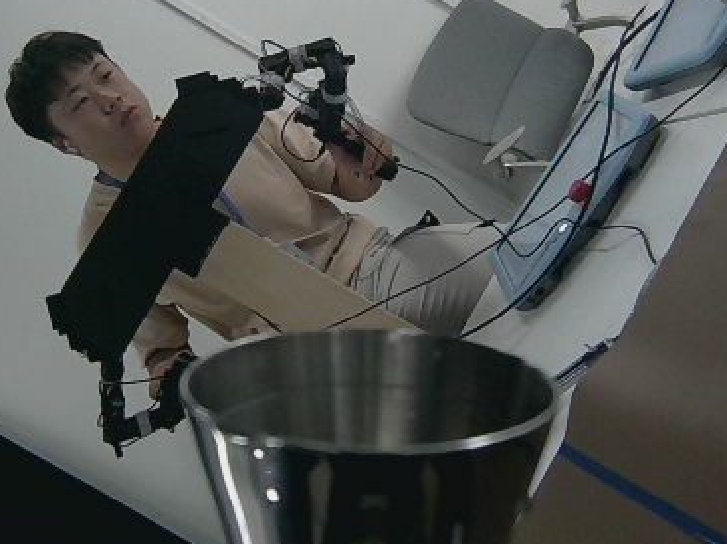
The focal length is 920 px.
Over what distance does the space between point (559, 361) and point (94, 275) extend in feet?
2.043

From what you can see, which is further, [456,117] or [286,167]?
[456,117]

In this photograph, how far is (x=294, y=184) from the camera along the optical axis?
1.756 metres

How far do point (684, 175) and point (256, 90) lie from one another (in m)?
0.595

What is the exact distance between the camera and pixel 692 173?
1015 millimetres

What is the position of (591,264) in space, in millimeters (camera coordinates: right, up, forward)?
(270, 10, 1124)

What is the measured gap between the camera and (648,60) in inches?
48.33

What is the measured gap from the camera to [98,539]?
7.915ft

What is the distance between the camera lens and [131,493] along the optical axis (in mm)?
2500

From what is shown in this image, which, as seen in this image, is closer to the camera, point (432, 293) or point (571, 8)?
point (432, 293)

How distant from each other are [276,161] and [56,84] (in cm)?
45.8

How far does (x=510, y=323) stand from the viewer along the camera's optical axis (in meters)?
1.265

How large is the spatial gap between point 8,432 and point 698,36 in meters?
2.022

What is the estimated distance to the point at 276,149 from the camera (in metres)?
1.735

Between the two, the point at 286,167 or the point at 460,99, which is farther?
the point at 460,99

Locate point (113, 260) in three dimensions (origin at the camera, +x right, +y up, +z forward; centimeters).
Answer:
(-34.3, 1.6, 124.7)

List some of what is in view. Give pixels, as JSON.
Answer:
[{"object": "steel jigger", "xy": [367, 477]}]

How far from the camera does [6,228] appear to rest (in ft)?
8.015
